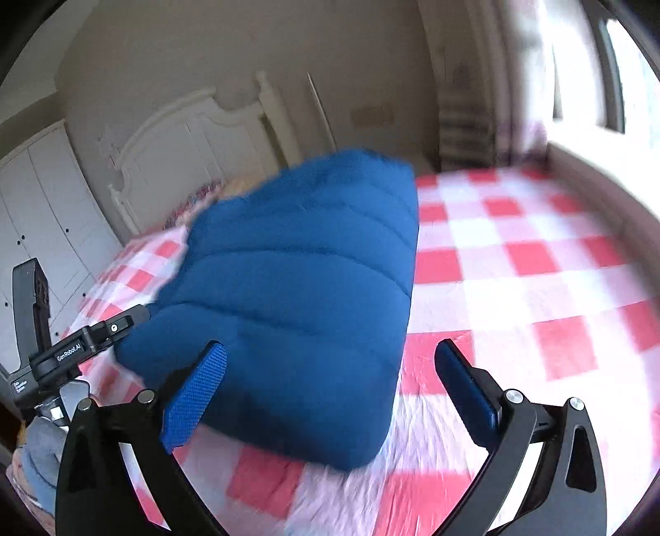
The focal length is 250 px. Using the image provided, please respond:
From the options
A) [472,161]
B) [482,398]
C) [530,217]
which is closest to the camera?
[482,398]

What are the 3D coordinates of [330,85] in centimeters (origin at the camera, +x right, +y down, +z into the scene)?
(-0.2, -77.7, 85.0)

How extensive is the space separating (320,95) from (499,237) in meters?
0.984

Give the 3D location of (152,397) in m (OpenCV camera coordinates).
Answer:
(-0.059, 0.041, 0.062)

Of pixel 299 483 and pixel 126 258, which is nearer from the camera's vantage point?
pixel 299 483

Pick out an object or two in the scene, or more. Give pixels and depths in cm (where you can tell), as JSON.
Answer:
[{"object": "white headboard", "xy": [185, 136], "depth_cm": 104.3}, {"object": "jacket", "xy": [297, 297]}]

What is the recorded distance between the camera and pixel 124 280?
0.438 meters

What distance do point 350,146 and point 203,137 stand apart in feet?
2.430

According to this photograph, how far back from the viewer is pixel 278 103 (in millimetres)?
904

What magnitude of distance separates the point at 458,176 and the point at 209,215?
38.7cm

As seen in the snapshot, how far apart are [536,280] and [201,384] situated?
10.16 inches

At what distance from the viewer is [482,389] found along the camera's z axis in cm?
7.0

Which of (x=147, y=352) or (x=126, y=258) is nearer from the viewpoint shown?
(x=147, y=352)

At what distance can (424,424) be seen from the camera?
0.134 metres

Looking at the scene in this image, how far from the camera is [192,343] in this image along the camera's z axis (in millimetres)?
116

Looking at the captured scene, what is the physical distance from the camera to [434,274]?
23.0 cm

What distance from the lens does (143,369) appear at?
117mm

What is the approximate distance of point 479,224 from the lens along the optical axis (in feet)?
0.870
